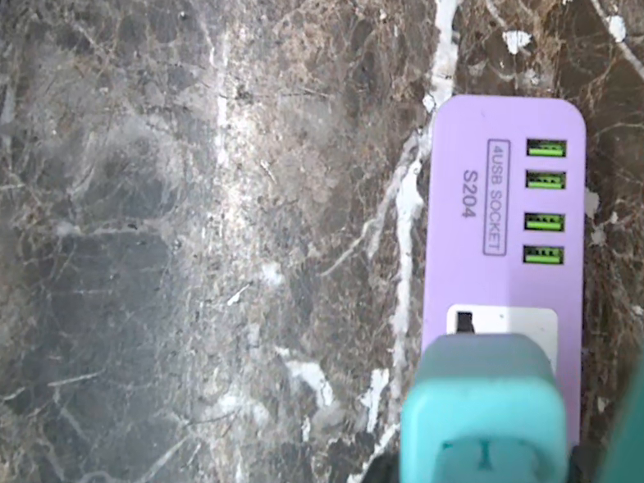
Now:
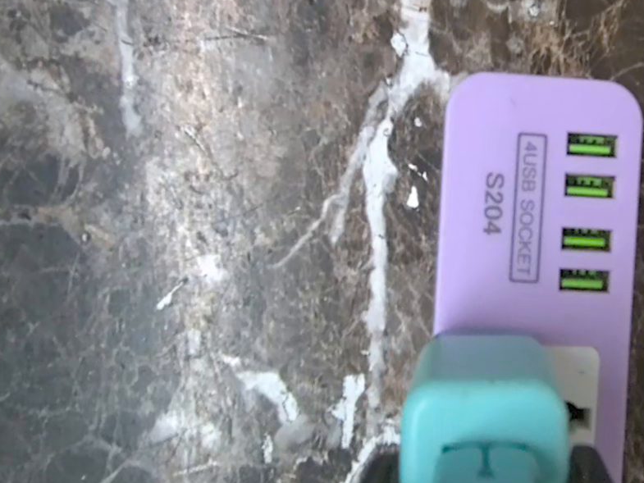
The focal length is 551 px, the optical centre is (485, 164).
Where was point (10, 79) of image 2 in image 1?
[133, 121]
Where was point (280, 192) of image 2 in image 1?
[330, 215]
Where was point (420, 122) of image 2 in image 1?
hidden
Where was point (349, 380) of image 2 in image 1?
[375, 373]
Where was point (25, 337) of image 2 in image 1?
[121, 323]
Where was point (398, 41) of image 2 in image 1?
[428, 100]
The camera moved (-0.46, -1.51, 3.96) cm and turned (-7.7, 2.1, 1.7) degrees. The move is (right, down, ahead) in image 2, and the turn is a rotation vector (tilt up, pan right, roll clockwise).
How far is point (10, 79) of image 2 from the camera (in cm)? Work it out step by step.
Match in image 1: (133, 121)
Lens distortion: small
Without the rotation = (133, 121) rotated by (7.7, -2.1, -1.7) degrees = (95, 55)
Disparity in x = 95 - 10 = 85 px
Pixels from centre = 95 - 485 = -390 px
Depth = (focal length * move right - pixels from centre * move ahead) / disparity = (551 * (-0.46) - (-390) * 3.96) / 85 = (-253.46 - (-1544.4)) / 85 = 1290.94 / 85 = 15.2 cm
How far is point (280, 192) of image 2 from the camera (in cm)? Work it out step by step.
Match in image 1: (330, 215)
Lens distortion: small
Without the rotation = (330, 215) rotated by (7.7, -2.1, -1.7) degrees = (309, 146)
Disparity in y = 146 - 192 = -46 px
Pixels from centre = 146 - 164 = -18 px
Depth = (focal length * move down - pixels from centre * move ahead) / disparity = (551 * (-1.51) - (-18) * 3.96) / (-46) = (-832.01 - (-71.28)) / (-46) = -760.73 / (-46) = 16.5 cm
